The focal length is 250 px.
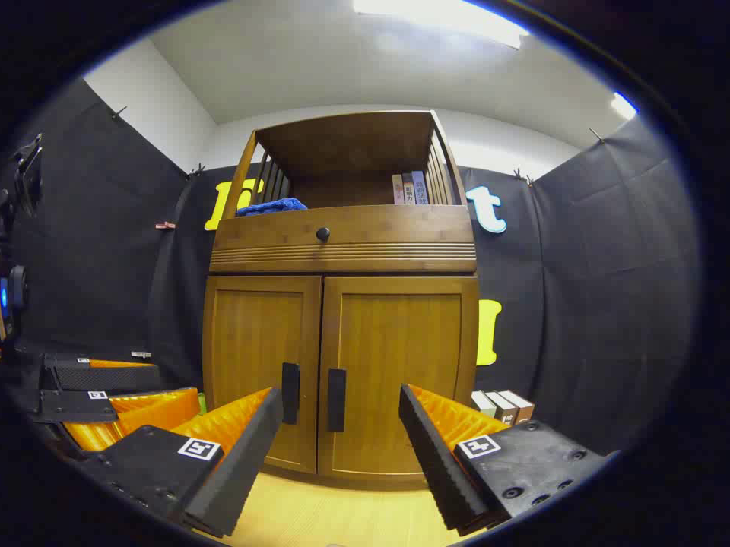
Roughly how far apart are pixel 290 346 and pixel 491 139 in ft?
6.91

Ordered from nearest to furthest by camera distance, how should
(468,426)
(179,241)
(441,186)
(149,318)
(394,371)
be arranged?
(468,426)
(394,371)
(441,186)
(149,318)
(179,241)

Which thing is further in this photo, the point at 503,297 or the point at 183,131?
the point at 183,131

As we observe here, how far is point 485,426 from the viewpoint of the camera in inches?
3.17

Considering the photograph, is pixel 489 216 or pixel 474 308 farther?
pixel 489 216

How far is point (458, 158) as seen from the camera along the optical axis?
1.19 meters

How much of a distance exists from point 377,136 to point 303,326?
27.84 inches

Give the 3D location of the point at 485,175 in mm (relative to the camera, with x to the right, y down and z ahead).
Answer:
(654, -589, 1092)

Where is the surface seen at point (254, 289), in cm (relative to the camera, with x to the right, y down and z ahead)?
(-22.3, 3.5, 45.7)

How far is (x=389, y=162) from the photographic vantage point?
840mm

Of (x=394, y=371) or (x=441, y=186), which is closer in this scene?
(x=394, y=371)

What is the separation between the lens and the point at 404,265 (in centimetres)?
43.1

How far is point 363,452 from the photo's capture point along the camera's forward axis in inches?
14.12

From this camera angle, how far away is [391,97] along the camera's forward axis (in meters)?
1.62

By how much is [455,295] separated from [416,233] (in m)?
0.15

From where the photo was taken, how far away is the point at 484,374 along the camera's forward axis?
2.884ft

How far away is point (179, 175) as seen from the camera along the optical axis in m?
0.99

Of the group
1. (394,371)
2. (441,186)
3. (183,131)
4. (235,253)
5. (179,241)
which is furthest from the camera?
(183,131)

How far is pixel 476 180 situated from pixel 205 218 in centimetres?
138.2

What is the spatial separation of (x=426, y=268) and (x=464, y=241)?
0.10 metres

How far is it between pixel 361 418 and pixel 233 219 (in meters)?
0.57

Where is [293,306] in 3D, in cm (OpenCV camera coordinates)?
(-13.5, 7.1, 44.3)

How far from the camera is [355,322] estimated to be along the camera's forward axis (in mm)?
418
